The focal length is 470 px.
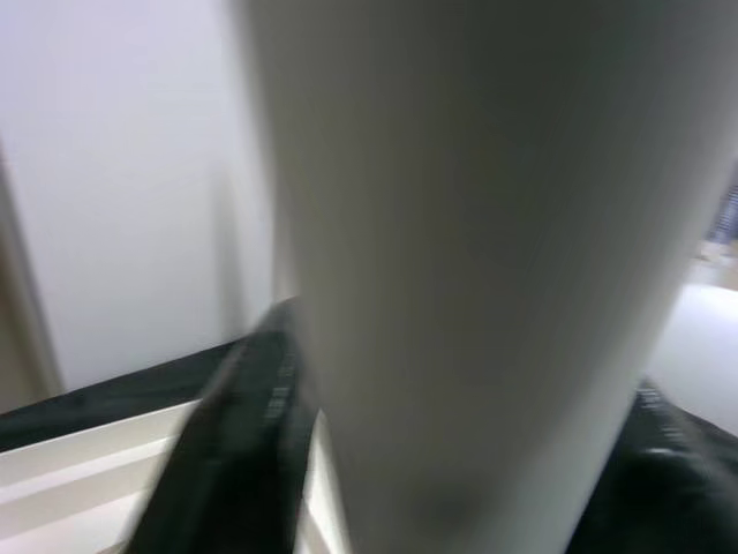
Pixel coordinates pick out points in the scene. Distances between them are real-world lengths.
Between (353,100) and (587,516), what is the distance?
0.07 metres

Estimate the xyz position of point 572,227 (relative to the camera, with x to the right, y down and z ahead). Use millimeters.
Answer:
(23, -6, 55)

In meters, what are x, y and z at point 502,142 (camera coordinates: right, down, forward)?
(0.015, -0.015, 0.053)

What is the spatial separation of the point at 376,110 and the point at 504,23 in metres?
0.02

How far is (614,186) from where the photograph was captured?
53 mm

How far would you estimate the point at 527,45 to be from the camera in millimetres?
50

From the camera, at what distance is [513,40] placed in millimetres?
50

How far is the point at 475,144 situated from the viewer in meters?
0.05

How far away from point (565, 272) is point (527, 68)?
2.4 centimetres

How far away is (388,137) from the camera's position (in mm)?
57

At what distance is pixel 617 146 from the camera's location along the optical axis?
0.05 metres

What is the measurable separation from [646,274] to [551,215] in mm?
16

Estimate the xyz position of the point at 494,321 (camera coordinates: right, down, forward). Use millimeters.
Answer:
(15, 6, 59)

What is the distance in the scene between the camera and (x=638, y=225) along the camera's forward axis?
0.06 m

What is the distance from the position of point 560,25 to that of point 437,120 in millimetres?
16

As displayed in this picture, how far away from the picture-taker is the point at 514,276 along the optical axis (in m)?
0.06

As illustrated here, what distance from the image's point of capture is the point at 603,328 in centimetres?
6.1
